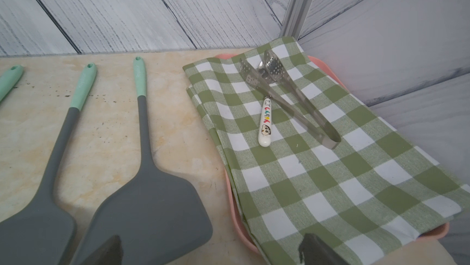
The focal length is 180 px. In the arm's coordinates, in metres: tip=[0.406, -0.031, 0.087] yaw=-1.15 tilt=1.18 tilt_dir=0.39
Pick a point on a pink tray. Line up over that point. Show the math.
Pink tray: pixel (239, 228)
Where the gripper would land: (210, 263)
Error right in the picture ≈ 0.025 m
Error up in the picture ≈ 0.023 m
Picture right, in the arm's axes = (cos(yaw), sin(yaw)) = (cos(-1.15), sin(-1.15)) = (0.408, -0.913)
Picture up, in the arm's axes = (-sin(yaw), cos(yaw)) = (0.913, 0.408)
Move = error right * picture right + error up * picture up = 0.025 * (0.408, -0.913) + 0.023 * (0.913, 0.408) = (0.031, -0.013) m
Target = tip + move = (0.406, -0.031) + (0.031, -0.013) = (0.437, -0.044) m
Length of the move = sqrt(0.031^2 + (-0.013)^2) = 0.034 m
Lined up already (within 0.02 m)? 0.034 >= 0.02, so no
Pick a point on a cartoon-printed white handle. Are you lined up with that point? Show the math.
Cartoon-printed white handle: pixel (265, 126)
Where the gripper would land: (210, 263)
Error right in the picture ≈ 0.065 m
Error up in the picture ≈ 0.130 m
Picture right, in the arm's axes = (cos(yaw), sin(yaw)) = (cos(-1.15), sin(-1.15)) = (0.408, -0.913)
Picture up, in the arm's axes = (-sin(yaw), cos(yaw)) = (0.913, 0.408)
Move = error right * picture right + error up * picture up = 0.065 * (0.408, -0.913) + 0.130 * (0.913, 0.408) = (0.145, -0.006) m
Target = tip + move = (0.406, -0.031) + (0.145, -0.006) = (0.551, -0.037) m
Length of the move = sqrt(0.145^2 + (-0.006)^2) = 0.145 m
Lined up (within 0.02 m)? 0.145 >= 0.02, so no
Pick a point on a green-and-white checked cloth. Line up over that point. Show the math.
Green-and-white checked cloth: pixel (323, 180)
Where the gripper would land: (210, 263)
Error right in the picture ≈ 0.118 m
Error up in the picture ≈ 0.069 m
Picture right, in the arm's axes = (cos(yaw), sin(yaw)) = (cos(-1.15), sin(-1.15)) = (0.408, -0.913)
Picture up, in the arm's axes = (-sin(yaw), cos(yaw)) = (0.913, 0.408)
Move = error right * picture right + error up * picture up = 0.118 * (0.408, -0.913) + 0.069 * (0.913, 0.408) = (0.111, -0.080) m
Target = tip + move = (0.406, -0.031) + (0.111, -0.080) = (0.517, -0.111) m
Length of the move = sqrt(0.111^2 + (-0.080)^2) = 0.137 m
Lined up already (within 0.02 m)? 0.137 >= 0.02, so no
